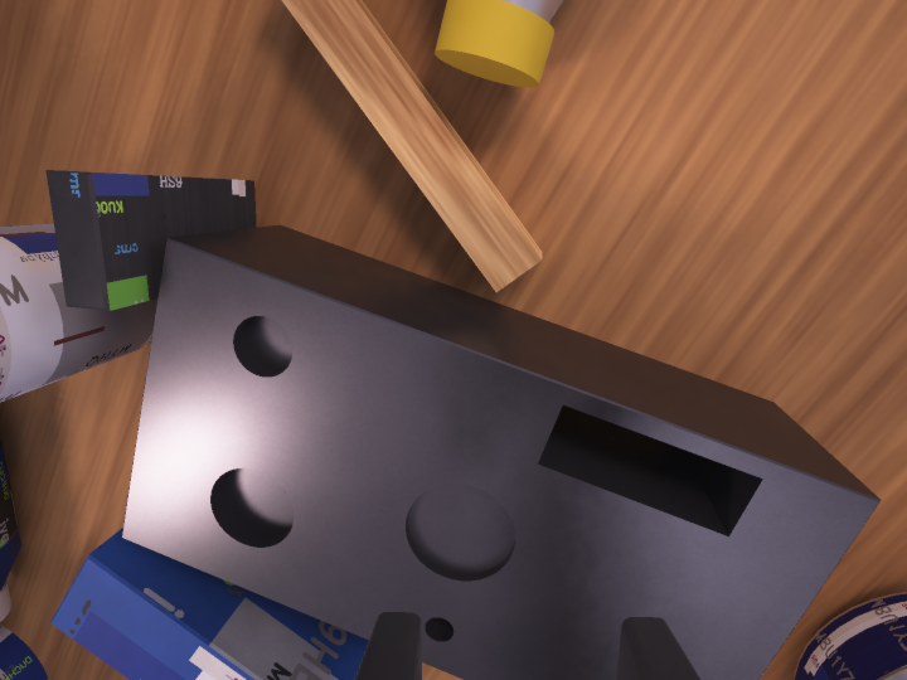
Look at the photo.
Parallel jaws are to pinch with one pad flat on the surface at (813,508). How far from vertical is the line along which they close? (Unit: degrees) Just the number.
0

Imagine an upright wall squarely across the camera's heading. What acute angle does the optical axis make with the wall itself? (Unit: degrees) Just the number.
18

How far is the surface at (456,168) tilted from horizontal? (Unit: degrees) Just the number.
0

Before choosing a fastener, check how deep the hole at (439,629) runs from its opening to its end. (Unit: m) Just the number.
0.006

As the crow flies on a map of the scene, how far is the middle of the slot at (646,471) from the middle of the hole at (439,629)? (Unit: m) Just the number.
0.077

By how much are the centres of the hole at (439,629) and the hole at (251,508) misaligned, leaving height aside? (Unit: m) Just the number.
0.065

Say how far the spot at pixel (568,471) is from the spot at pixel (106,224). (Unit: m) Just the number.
0.129

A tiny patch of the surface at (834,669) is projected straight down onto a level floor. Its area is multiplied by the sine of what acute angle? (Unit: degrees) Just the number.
0

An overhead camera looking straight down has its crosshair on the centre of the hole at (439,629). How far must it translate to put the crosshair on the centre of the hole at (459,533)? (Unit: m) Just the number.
0.033

